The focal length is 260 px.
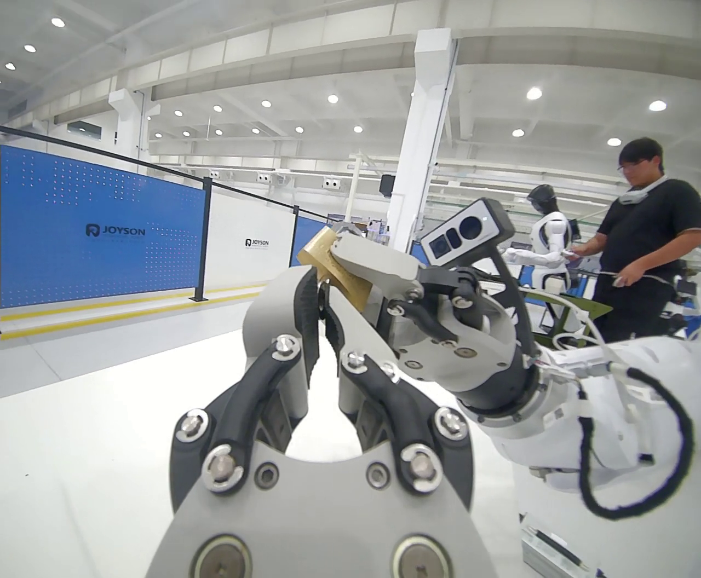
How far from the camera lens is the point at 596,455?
20.3 cm

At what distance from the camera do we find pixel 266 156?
21.959 ft

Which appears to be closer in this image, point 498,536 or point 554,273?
point 498,536

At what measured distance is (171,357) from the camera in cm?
46.1

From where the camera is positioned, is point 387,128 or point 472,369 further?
point 387,128

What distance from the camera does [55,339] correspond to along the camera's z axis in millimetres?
1449

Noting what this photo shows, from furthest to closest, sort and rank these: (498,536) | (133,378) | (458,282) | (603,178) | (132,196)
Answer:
(603,178) → (132,196) → (133,378) → (498,536) → (458,282)

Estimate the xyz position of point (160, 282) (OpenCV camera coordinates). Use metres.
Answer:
(-1.374, -0.073, 2.060)

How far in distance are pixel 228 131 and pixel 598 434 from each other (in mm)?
8178

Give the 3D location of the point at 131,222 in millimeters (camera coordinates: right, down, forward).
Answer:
(-1400, -486, 1774)

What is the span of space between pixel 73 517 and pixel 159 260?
2.182 metres

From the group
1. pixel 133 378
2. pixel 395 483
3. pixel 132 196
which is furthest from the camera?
pixel 132 196

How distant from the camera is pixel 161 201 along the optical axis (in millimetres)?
1904

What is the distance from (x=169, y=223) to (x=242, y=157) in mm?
5678

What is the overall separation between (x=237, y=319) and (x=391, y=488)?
7.709 ft

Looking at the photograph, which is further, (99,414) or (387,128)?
(387,128)

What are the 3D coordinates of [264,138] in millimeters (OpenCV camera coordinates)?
(-1732, -3928, 6601)

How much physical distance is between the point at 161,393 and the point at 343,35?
16.415 ft

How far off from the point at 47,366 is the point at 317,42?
16.185 ft

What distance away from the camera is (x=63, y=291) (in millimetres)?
1558

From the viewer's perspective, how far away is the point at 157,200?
187.6 cm

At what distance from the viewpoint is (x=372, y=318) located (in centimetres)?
17.4

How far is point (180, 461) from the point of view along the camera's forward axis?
0.069 metres
